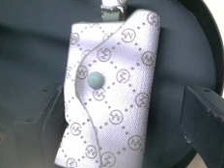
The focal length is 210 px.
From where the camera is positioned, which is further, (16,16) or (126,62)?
(16,16)

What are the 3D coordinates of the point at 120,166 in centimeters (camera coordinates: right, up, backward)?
(0.5, -5.1, -12.8)

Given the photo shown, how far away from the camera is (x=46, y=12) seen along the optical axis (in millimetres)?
175

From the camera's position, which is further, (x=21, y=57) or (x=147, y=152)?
(x=21, y=57)

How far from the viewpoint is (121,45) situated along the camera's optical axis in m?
0.130

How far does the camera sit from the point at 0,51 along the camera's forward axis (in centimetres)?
19.1

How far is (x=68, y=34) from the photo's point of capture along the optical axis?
16.6 cm

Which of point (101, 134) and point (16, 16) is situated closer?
point (101, 134)

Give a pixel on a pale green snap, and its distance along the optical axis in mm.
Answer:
(95, 80), 131 mm

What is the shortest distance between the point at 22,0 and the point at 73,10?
57mm

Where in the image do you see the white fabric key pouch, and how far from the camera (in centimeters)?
(110, 100), 13.0 centimeters

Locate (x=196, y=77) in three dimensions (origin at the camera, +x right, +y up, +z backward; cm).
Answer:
(5.1, 0.4, -13.0)

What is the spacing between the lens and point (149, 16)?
12.7 centimetres

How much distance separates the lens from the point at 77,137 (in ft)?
0.441

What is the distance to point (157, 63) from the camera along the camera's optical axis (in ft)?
0.452

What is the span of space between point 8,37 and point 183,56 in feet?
0.501

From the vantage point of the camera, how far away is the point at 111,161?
0.129 meters

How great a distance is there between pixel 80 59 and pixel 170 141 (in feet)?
0.254

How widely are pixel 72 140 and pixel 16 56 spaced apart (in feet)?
0.323
